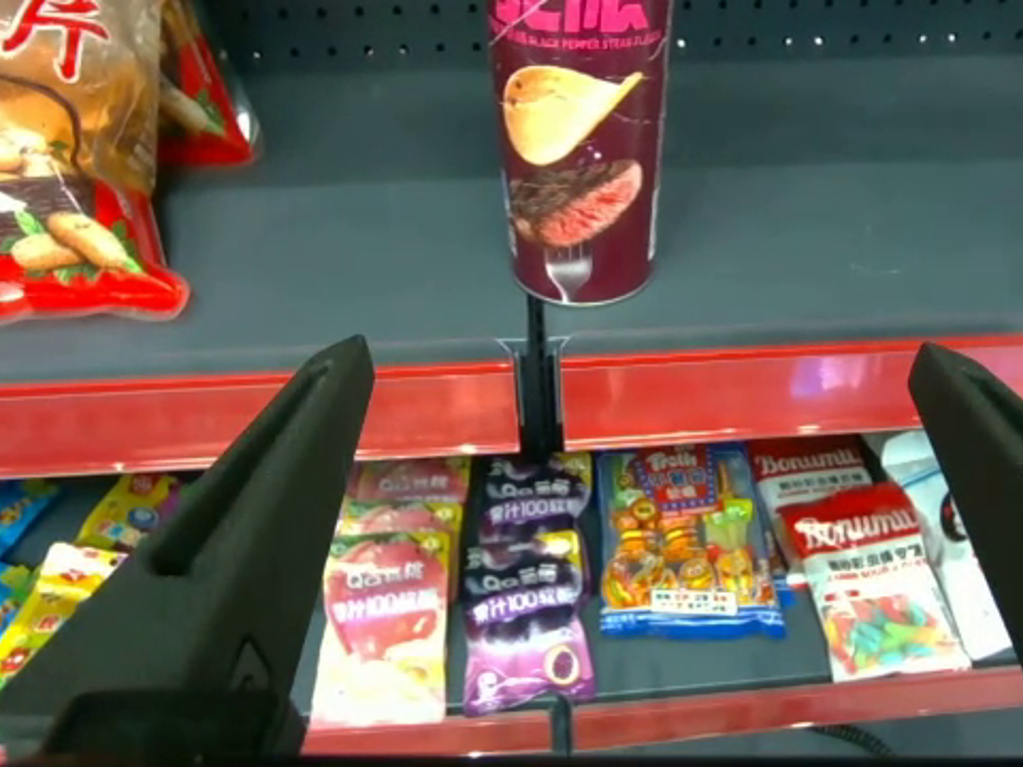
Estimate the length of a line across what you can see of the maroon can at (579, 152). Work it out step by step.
True size ≈ 5.8 cm
Edges: (501, 152), (659, 152)
Apparent size = 659 − 501 = 158 px
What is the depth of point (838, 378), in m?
0.29
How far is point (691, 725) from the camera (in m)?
0.62
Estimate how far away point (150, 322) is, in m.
0.29
